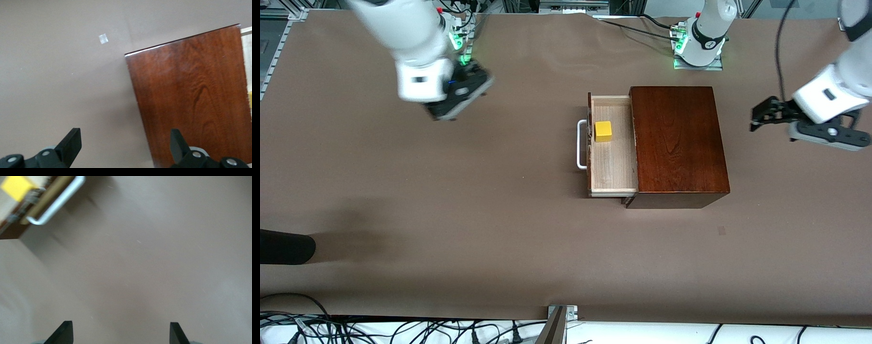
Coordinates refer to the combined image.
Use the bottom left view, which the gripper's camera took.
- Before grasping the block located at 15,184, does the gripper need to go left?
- Yes.
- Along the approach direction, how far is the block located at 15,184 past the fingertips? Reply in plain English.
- Looks like 8.8 inches.
